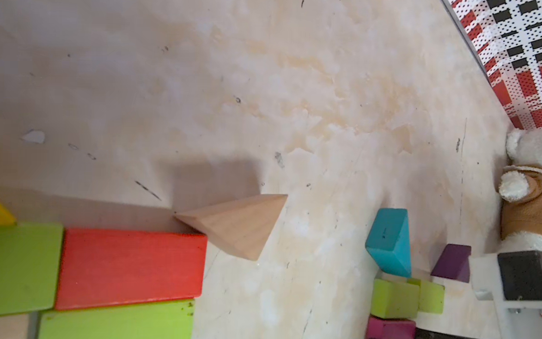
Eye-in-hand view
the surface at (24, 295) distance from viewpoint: 0.120 meters.
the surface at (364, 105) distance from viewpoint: 0.278 meters.
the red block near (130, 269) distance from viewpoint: 0.141 meters.
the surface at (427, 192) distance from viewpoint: 0.344 meters.
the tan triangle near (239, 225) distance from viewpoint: 0.159 meters.
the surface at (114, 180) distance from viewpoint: 0.154 meters.
